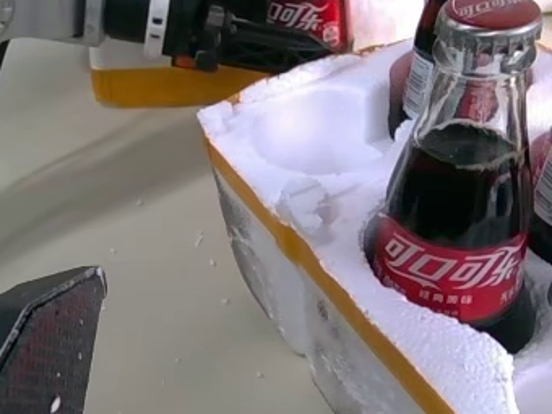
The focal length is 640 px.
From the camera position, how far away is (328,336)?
0.24 meters

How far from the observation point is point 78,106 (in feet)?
1.65

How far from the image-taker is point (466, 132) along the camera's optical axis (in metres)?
0.19

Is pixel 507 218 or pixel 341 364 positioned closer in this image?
pixel 507 218

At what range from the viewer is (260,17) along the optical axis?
395mm

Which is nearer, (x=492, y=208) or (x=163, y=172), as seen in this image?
(x=492, y=208)

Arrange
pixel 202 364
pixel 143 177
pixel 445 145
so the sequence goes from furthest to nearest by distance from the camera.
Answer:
pixel 143 177 > pixel 202 364 > pixel 445 145

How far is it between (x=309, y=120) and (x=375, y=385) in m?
0.13

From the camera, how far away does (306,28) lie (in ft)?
1.30

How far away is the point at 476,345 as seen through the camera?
19.3 centimetres

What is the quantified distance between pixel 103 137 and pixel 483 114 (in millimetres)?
340

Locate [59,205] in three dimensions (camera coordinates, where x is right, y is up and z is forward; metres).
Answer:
(-0.141, 0.001, 0.409)

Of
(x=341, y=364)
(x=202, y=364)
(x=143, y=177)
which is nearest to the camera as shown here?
(x=341, y=364)

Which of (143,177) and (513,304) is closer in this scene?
(513,304)

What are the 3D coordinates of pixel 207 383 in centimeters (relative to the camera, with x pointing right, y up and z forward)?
(-3.3, -8.5, 29.9)

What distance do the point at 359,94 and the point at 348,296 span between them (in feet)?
0.43

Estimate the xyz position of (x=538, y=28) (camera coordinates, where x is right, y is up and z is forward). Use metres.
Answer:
(0.068, 0.046, 0.175)

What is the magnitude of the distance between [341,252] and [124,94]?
30.4 centimetres

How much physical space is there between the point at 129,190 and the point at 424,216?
0.858 ft

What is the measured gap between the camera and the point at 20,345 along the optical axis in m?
0.07

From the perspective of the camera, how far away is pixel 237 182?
0.874 feet

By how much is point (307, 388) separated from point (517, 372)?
0.12m

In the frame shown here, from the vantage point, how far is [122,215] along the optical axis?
39.9cm
